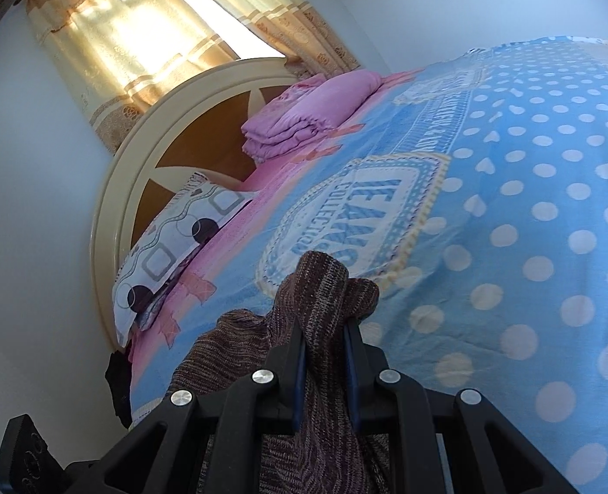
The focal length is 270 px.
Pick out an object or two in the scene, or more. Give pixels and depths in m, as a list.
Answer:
- patterned pillow (175,234): 0.696 m
- blanket (537,216): 0.191 m
- knit (319,295): 0.111 m

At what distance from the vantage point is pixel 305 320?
103 millimetres

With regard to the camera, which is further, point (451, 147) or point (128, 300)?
point (128, 300)

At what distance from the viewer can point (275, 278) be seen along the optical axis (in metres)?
0.408

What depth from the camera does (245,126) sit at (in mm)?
1040

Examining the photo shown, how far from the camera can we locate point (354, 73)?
98.9cm

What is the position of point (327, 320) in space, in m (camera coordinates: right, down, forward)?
(0.009, 0.030, 0.104)

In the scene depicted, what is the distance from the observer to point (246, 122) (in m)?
1.120

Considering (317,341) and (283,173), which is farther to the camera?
(283,173)

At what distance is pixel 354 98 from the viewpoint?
901mm

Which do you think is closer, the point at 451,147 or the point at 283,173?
the point at 451,147

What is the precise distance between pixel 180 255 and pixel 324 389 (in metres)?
0.707

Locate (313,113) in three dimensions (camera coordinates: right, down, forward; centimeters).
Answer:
(2.7, -45.6, 83.1)

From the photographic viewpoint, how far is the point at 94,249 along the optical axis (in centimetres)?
80.3

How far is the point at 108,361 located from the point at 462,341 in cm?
122.0

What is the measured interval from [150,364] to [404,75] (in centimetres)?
136.4

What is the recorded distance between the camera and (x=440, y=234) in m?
0.262

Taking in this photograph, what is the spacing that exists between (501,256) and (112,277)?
3.796 ft
